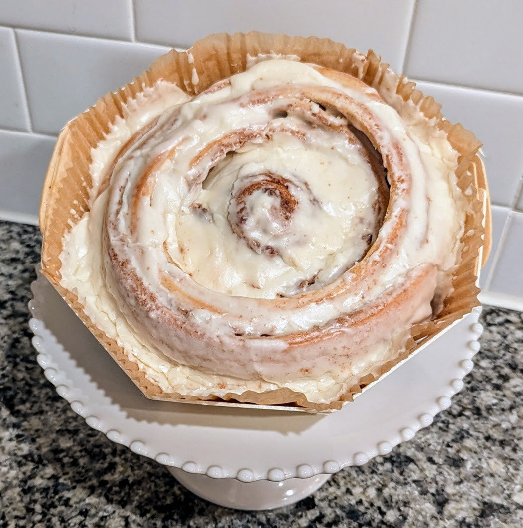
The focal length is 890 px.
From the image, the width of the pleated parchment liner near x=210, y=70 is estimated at 9.0 in.
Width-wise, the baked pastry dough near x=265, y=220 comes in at 8.6 in.
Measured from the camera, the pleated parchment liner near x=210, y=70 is 22.8 in away.
